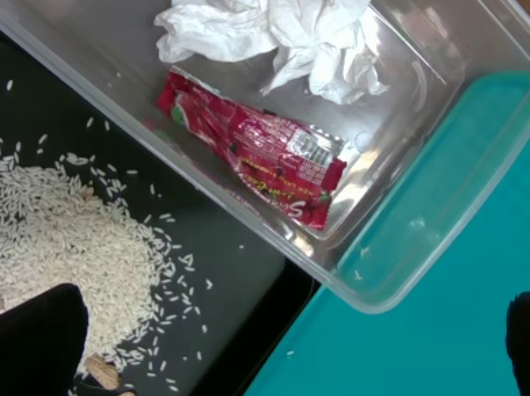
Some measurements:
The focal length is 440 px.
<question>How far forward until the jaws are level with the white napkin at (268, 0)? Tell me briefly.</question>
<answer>Estimated 20.4 cm.</answer>
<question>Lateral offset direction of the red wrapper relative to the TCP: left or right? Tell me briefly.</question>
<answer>Looks like left.</answer>
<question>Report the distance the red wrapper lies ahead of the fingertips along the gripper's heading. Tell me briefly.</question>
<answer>Around 20.3 cm forward.</answer>
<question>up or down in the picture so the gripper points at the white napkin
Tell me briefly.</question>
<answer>Up, in its own frame.</answer>
